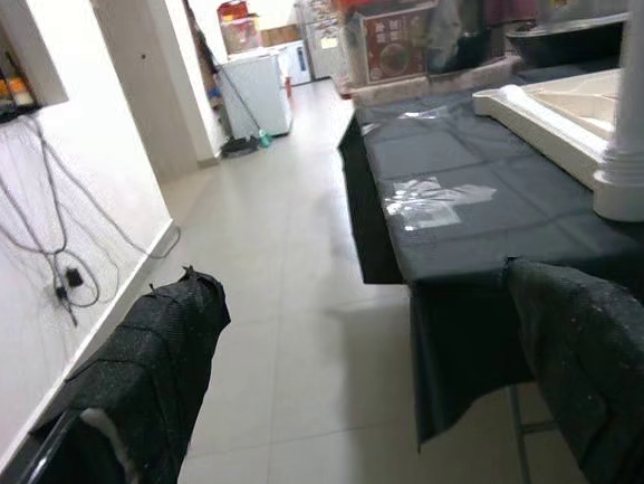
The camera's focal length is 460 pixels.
Estimate the camera's range to the spot at pixel (489, 188).
A) 203 cm B) 53 cm C) 399 cm D) 103 cm
B
Estimate the camera's range to the spot at pixel (176, 407).
A) 2 cm B) 5 cm C) 3 cm D) 8 cm
D
Estimate the camera's range to the spot at pixel (210, 280).
A) 10 cm B) 21 cm
A
Estimate the camera's range to the spot at pixel (420, 103).
A) 98 cm B) 46 cm C) 209 cm
A
